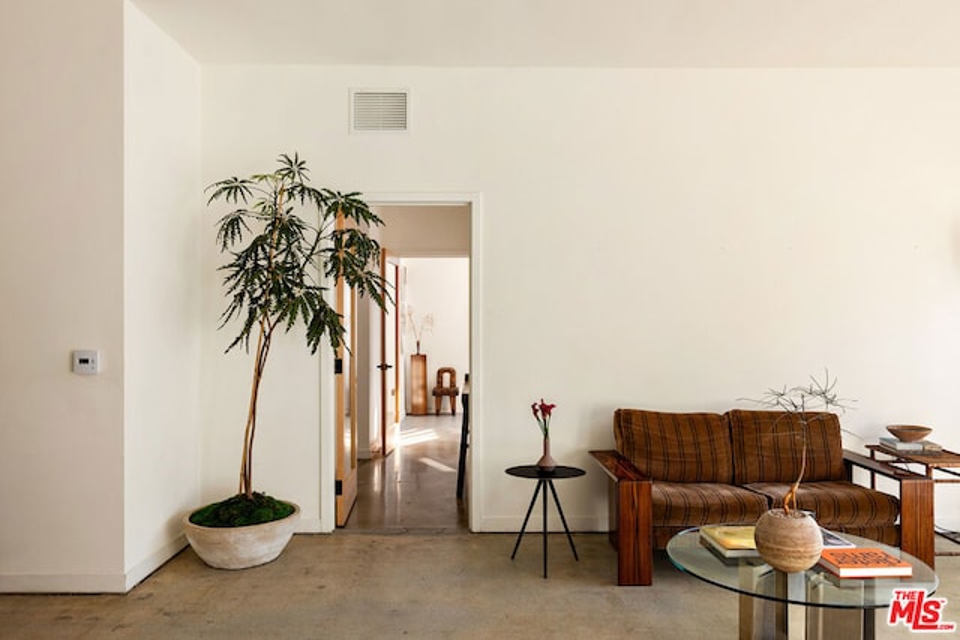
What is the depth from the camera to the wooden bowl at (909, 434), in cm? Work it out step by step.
Edge pixels: (886, 429), (932, 431)
Actual span across the view: about 27.2 cm
Span in pixels = sqrt((932 - 886)^2 + (431 - 429)^2) = 46 px
Focal length: about 630 px
Distance = focal length * actual span / span in pixels = 630 * 27.2 / 46 = 372.5 cm
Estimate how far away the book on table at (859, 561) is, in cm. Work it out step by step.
Edge pixels: (818, 563), (909, 563)
Actual span across the view: about 31.5 cm
Span in pixels = 909 - 818 = 91 px
Distance = focal length * actual span / span in pixels = 630 * 31.5 / 91 = 218.1 cm
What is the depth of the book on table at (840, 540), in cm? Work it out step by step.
Edge pixels: (822, 546), (856, 546)
Actual span across the view: about 12.6 cm
Span in pixels = 856 - 822 = 34 px
Distance = focal length * actual span / span in pixels = 630 * 12.6 / 34 = 233.5 cm
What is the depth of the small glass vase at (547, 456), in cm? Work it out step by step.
Edge pixels: (549, 437), (541, 469)
Actual span across the view: about 18.5 cm
Span in pixels = sqrt((549 - 541)^2 + (469 - 437)^2) = 33 px
Distance = focal length * actual span / span in pixels = 630 * 18.5 / 33 = 353.2 cm
